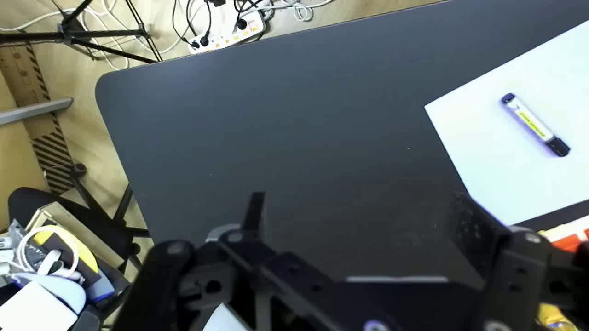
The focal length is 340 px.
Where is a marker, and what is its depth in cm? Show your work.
Position in the image: (553, 141)
Endpoints: (504, 95), (567, 154)
Size in pixels = sqrt((567 - 504)^2 + (154 - 95)^2) = 86 px
Real size: about 13.1 cm
Distance = focal length * real size / size in pixels = 340 * 13.1 / 86 = 51.8 cm
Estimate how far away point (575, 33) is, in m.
0.456
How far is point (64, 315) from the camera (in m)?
1.243
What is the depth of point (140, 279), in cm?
9.3
